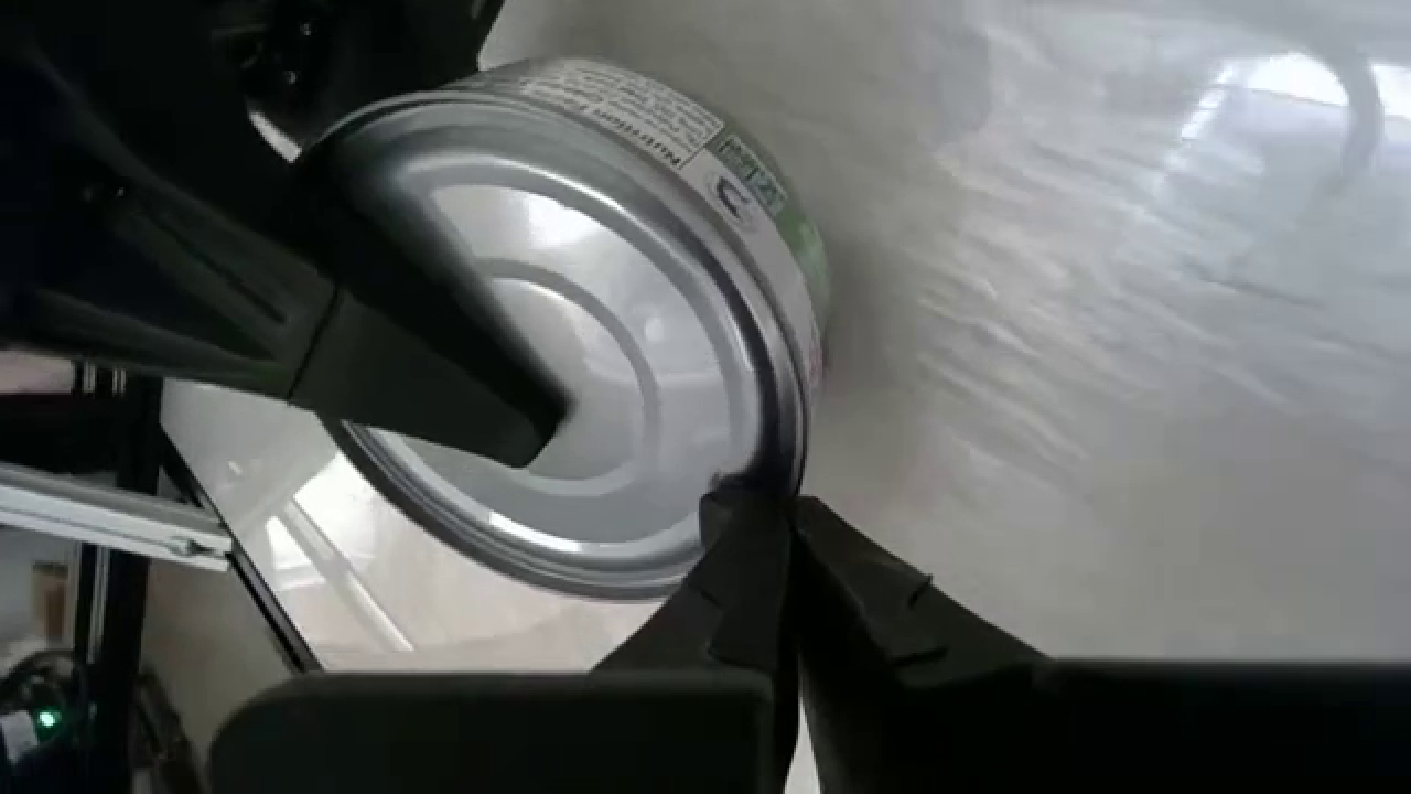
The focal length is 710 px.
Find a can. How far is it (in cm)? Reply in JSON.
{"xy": [596, 206], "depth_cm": 9.2}
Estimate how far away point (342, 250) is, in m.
0.098
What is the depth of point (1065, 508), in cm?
11.8
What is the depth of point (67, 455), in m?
0.357
